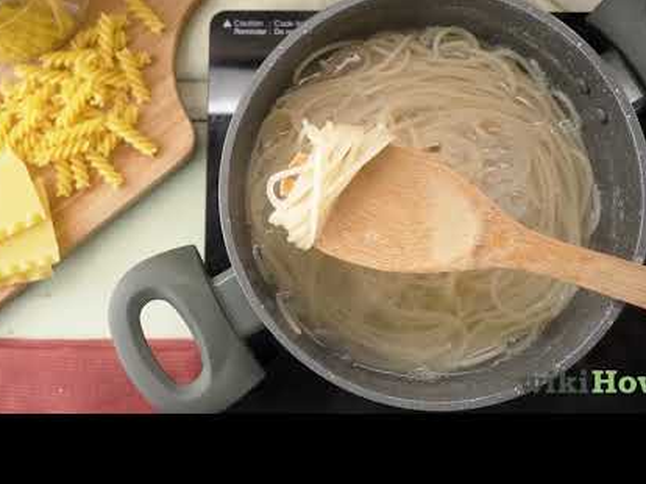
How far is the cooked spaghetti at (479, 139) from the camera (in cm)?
37.0
